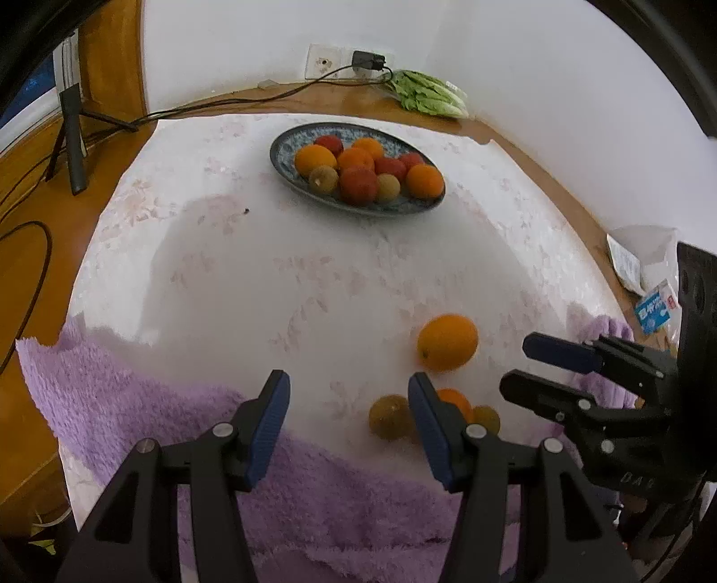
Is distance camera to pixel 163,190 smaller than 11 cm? no
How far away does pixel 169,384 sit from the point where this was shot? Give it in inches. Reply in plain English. The camera sees pixel 169,384 at a depth of 4.9 in.
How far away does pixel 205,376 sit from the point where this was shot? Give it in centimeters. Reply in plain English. Pixel 205,376 lies at roughly 13.2 cm from the camera.
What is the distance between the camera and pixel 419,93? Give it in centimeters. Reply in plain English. Relative to the camera, pixel 419,93 sits at a depth of 42.7 cm.
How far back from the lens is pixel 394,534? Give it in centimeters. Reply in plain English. Looking through the camera, pixel 394,534 is about 8.9 cm away.
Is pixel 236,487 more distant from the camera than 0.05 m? yes
